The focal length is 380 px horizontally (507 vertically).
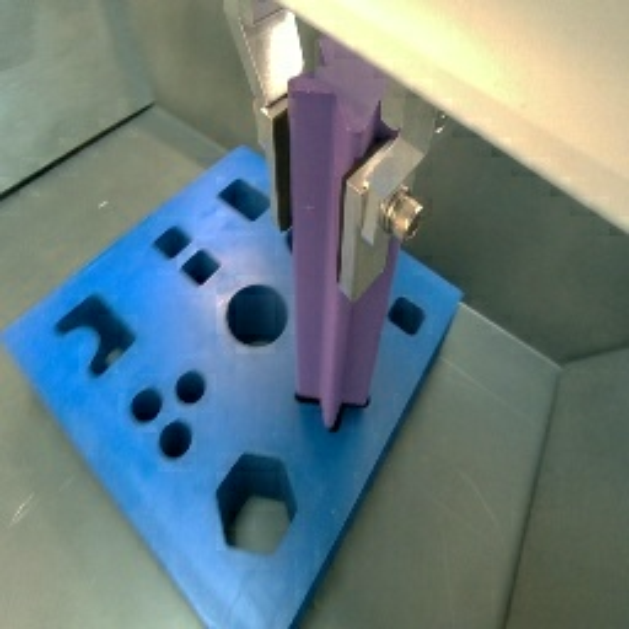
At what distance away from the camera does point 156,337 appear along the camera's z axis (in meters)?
0.25

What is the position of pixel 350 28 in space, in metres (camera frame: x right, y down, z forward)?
(0.009, -0.046, 0.082)

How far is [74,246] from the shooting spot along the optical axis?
36.1 centimetres

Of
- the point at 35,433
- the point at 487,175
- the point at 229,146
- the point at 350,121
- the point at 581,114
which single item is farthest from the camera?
the point at 229,146

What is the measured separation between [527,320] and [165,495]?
11.51 inches

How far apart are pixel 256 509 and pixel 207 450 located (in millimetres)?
55

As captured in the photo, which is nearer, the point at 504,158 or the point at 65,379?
the point at 65,379

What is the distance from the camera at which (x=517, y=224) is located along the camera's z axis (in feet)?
0.98

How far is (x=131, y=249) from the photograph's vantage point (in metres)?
0.29

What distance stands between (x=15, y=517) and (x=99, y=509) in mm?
51

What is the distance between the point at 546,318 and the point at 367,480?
0.20m

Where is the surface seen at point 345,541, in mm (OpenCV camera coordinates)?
(24, 108, 242)

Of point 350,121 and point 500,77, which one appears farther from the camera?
point 350,121

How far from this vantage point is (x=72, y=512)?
243mm

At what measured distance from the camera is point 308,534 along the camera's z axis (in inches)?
7.72

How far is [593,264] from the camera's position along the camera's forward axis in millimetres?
276

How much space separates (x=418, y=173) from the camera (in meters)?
0.33

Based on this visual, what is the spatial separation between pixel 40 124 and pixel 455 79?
0.48 m

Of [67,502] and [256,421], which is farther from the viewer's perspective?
[67,502]

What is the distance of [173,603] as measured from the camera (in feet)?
0.73

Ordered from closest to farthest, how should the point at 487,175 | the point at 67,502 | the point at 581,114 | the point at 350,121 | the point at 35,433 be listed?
1. the point at 581,114
2. the point at 350,121
3. the point at 67,502
4. the point at 35,433
5. the point at 487,175

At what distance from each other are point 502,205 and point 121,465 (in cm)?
29.9

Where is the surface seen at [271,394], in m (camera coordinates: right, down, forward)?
(-0.022, 0.037, 0.235)
